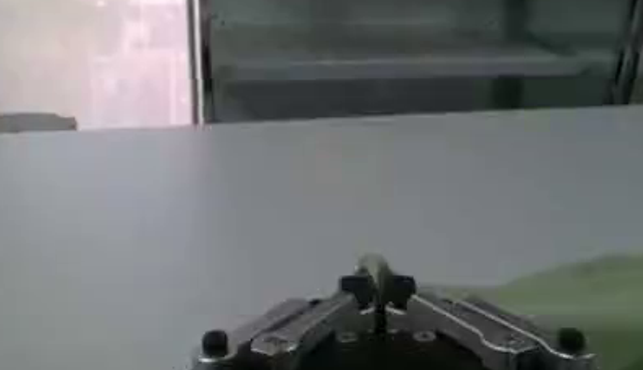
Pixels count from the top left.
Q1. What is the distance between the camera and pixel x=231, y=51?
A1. roughly 1.18 m

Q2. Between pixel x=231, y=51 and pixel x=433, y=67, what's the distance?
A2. roughly 0.45 m

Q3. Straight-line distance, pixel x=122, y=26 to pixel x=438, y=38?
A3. roughly 0.88 m

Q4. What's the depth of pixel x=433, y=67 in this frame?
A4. roughly 1.18 m

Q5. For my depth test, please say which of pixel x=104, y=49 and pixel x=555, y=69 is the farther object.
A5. pixel x=104, y=49

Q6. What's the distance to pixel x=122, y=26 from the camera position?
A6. roughly 1.51 m

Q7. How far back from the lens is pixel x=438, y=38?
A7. roughly 1.40 m

